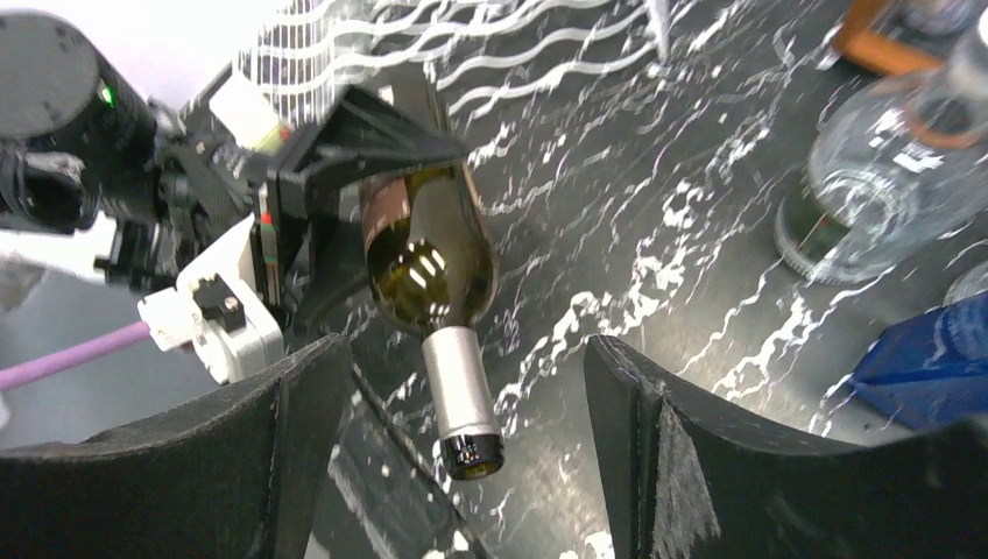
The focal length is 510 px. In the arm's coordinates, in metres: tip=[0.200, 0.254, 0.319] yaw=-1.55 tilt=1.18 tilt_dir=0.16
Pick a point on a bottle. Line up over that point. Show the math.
Bottle: at (896, 169)
Spot straight below the gripper: (598, 400)
Gap right in the picture ≈ 0.184 m
Gap up in the picture ≈ 0.106 m
Picture right, in the arm's axes = (cos(yaw), sin(yaw)) = (cos(-1.55), sin(-1.55)) = (0.021, -1.000)
Picture up, in the arm's axes = (-sin(yaw), cos(yaw)) = (1.000, 0.021)
Move = gap right × picture right + gap up × picture up = 0.184 × (0.021, -1.000) + 0.106 × (1.000, 0.021) = (0.110, -0.182) m
Goal = tip + move = (0.200, 0.254) + (0.110, -0.182) = (0.310, 0.072) m
Distance to move = √(0.110² + (-0.182)²) = 0.213 m
Lined up to begin with (within 0.02 m)? 0.213 ≥ 0.02, so no
